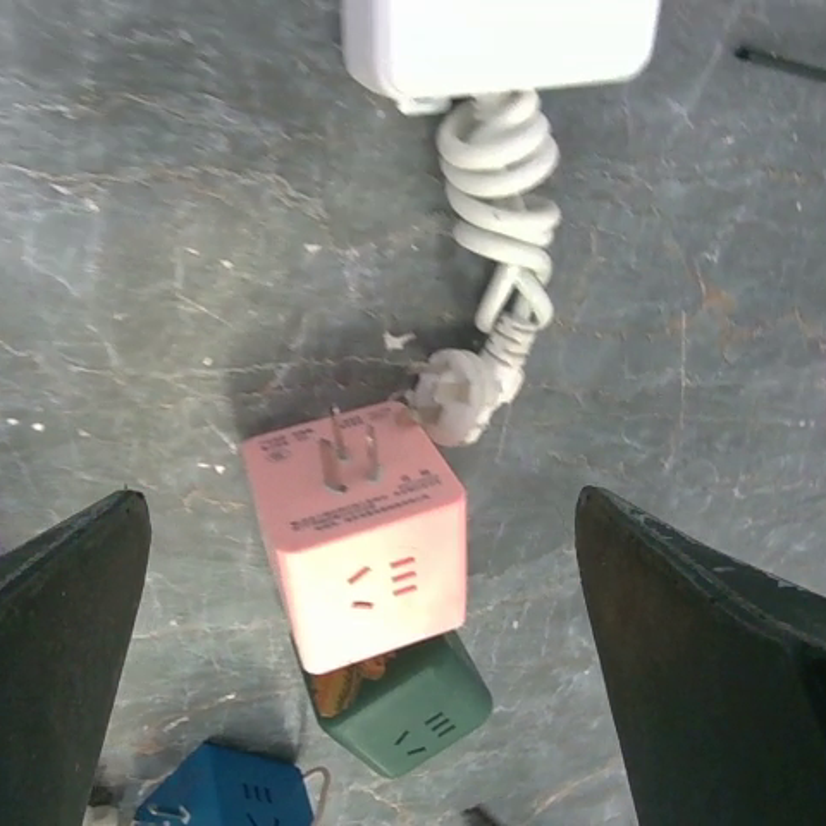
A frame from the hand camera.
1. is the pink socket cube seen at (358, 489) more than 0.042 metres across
Yes.
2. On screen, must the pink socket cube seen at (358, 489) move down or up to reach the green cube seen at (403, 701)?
Down.
